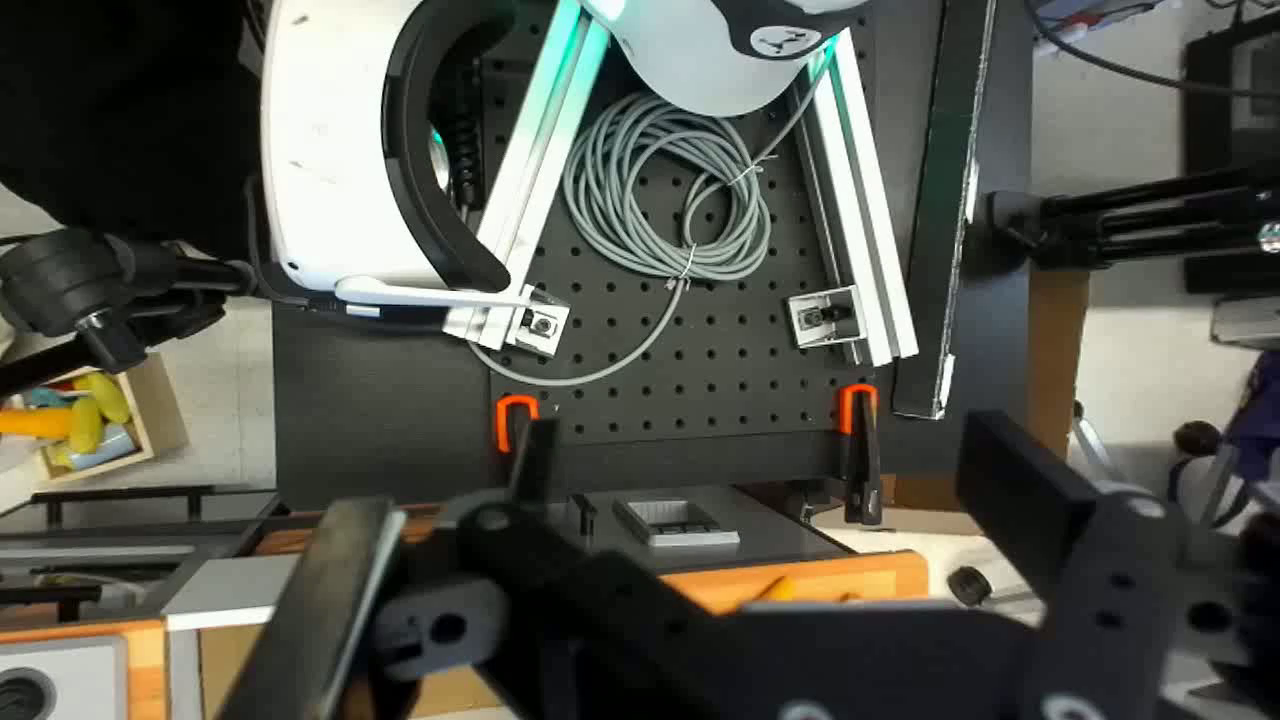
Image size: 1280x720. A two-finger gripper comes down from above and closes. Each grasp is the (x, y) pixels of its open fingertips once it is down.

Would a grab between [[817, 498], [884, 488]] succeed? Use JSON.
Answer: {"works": true}

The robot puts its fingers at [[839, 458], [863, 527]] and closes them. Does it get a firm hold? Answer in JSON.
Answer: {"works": false, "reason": "slips"}

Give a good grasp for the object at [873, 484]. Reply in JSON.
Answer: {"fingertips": [[820, 460], [882, 445]]}

